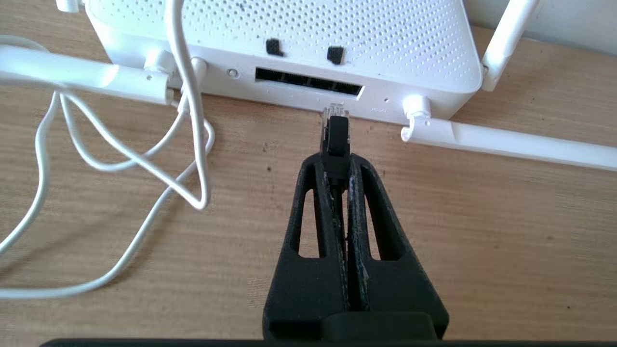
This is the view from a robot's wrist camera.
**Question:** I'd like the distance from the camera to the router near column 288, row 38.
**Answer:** approx. 15.3 cm

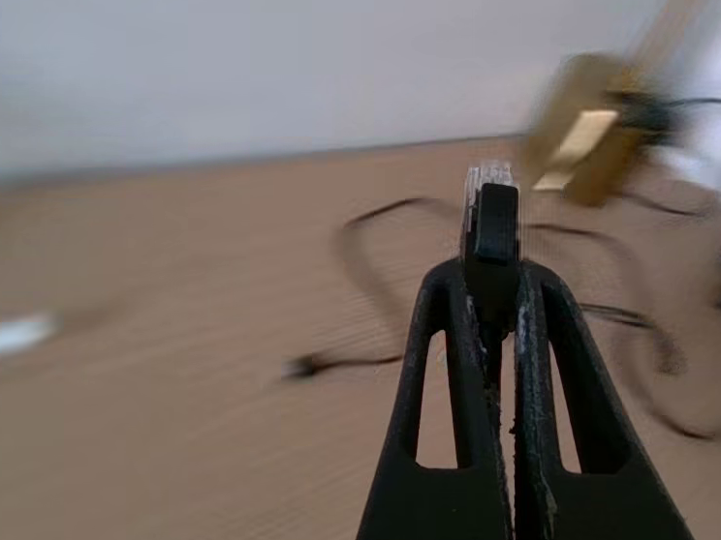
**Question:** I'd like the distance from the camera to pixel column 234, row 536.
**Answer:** approx. 35.3 cm

